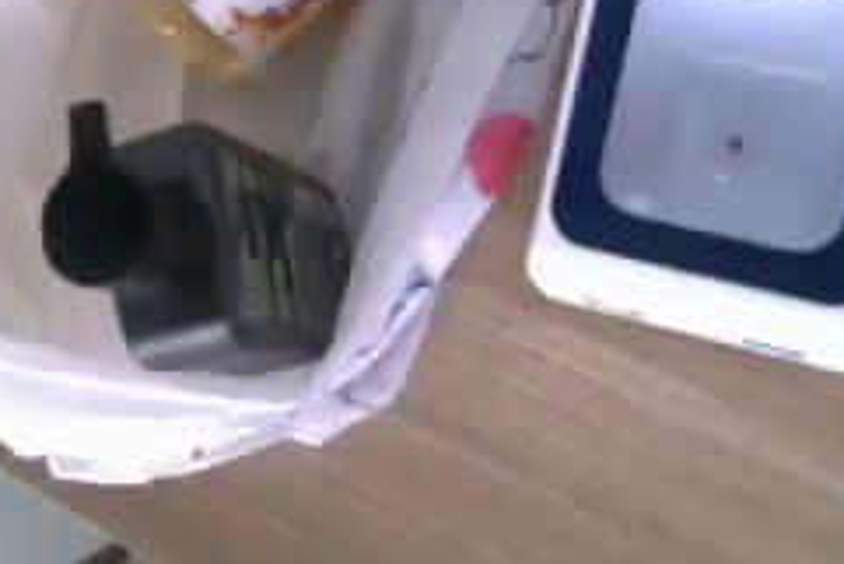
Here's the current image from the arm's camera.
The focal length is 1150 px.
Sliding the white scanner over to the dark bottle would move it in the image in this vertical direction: down.
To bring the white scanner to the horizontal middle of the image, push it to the left.
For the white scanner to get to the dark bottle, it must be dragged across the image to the left.
